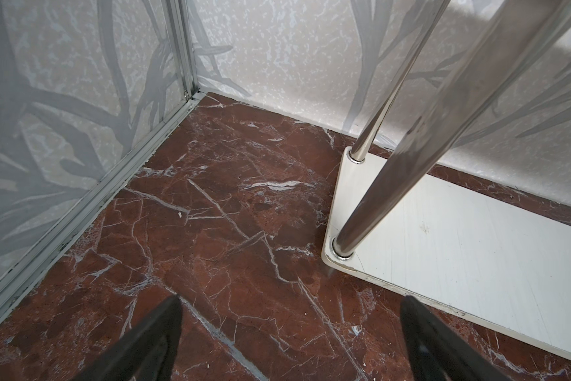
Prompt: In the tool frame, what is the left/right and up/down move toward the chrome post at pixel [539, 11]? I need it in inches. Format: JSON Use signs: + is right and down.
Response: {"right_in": 3.7, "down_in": -4.1}

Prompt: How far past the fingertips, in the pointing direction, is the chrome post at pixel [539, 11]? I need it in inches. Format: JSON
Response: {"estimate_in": 1.5}

